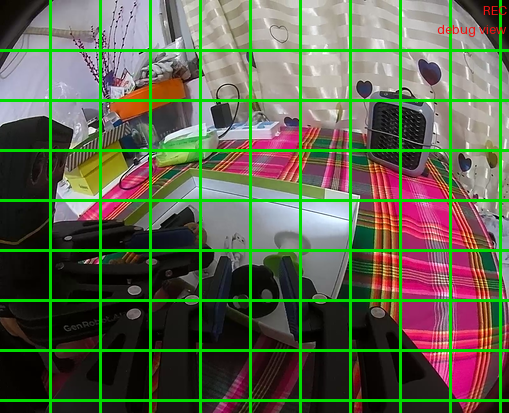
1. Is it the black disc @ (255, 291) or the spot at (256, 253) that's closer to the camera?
black disc @ (255, 291)
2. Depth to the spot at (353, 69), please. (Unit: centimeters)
30.3
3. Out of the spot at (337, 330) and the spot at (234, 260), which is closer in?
spot at (337, 330)
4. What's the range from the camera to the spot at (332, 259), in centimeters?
16.6
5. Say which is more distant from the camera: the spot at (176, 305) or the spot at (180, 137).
spot at (180, 137)
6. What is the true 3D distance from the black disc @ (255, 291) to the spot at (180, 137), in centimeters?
38.1
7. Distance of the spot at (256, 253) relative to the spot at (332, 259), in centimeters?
7.4
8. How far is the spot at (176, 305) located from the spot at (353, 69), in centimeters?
49.7
